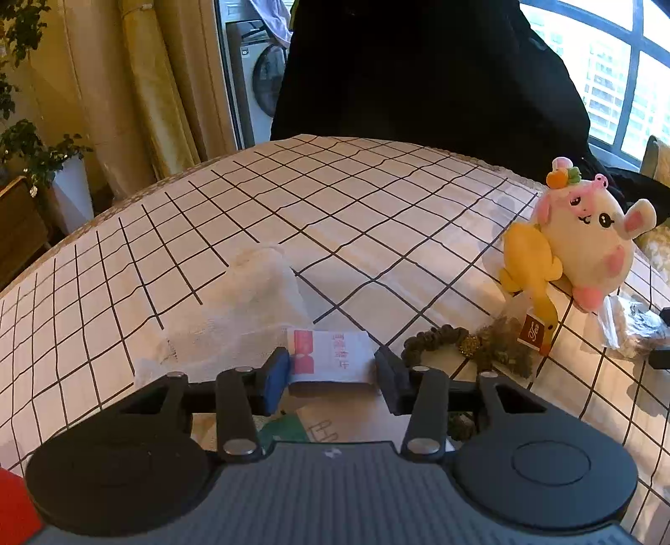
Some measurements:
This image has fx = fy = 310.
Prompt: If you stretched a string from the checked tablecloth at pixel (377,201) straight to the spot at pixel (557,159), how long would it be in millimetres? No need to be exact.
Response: 201 millimetres or so.

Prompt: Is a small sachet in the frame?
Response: Yes.

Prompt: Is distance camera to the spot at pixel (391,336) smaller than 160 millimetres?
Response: No.

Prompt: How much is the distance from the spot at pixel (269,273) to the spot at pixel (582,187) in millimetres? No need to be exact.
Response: roughly 264 millimetres

